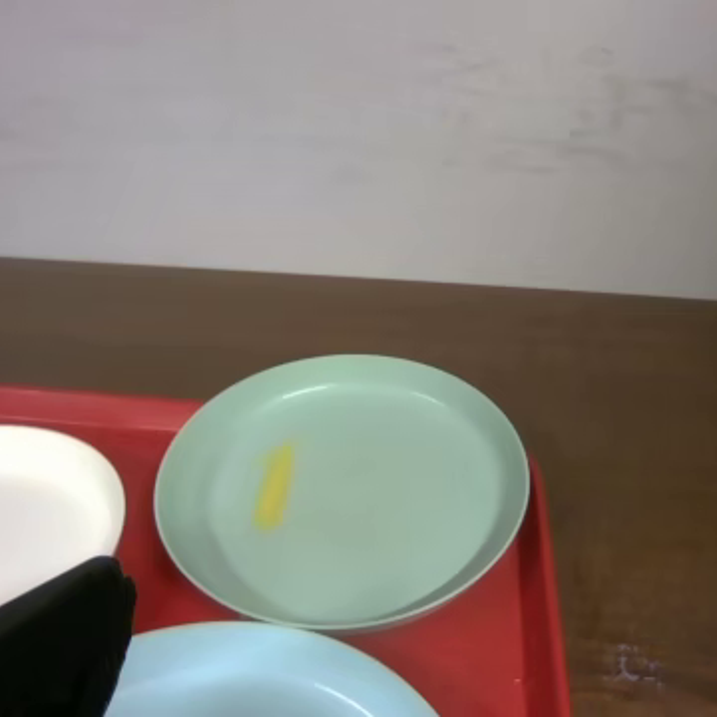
Prompt: I wonder which is closer to the gripper fingertips, the red tray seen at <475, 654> or the plate seen at <343, 490>. Tell me briefly.
Response: Looks like the red tray.

